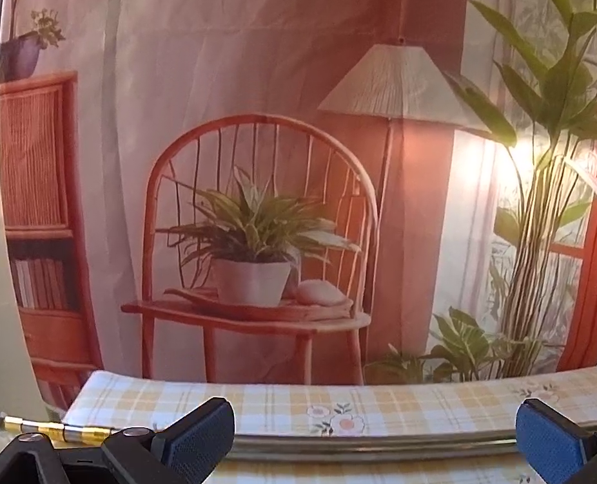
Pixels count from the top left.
Would you say point 531,377 or point 29,183 is farther from the camera?
point 29,183
Distance to point 405,377 exceeds distance to point 363,431 by how much, in m? Number only.
0.396
How far from the camera would you say point 66,285 is, in m? Number only.
0.863
Distance of point 58,226 relative to point 66,285, in m? Number only.
0.115
Where along the depth axis is point 486,199, counting from the camera, in m? Number only.
0.778
Measure the straight-line distance from point 29,183 to point 363,431. Use m. Number only.
0.739
how far away is point 58,226 from the camera in this shot
Use m. Number only.
0.832
Distance of point 486,199 relative to point 405,377, in m? Number only.
0.374
